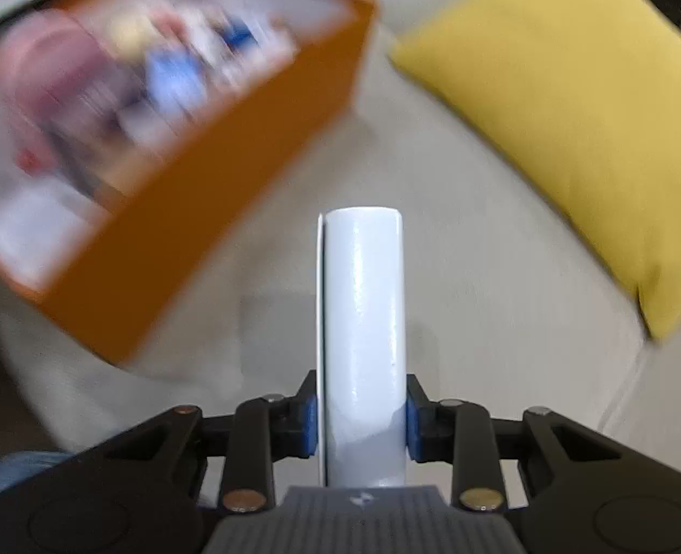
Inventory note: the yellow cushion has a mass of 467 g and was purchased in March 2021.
(1) what's the gap in depth from the point at (396, 437) to the point at (554, 242)
(Unit: inches) Roughly is fine.
Solution: 6
(2) The slim white rectangular box @ (364, 334) nearer to the lens than the beige fabric sofa @ (479, 247)? Write 1 for yes and 0 for no.
Solution: 1
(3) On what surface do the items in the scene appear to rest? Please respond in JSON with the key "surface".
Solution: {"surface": "light beige or grey upholstered seat"}
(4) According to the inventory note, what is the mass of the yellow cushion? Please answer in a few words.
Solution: 467 g
(5) Camera distance of the point at (659, 208) (inches)? Roughly is fine.
Solution: 9
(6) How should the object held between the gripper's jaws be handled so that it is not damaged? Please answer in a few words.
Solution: Grip gently; avoid crushing it.
(7) the point at (473, 414) vs the point at (544, 102), which is further away
Solution: point at (544, 102)
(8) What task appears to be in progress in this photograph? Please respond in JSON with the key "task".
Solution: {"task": "holding or moving a slim white object with the gripper"}
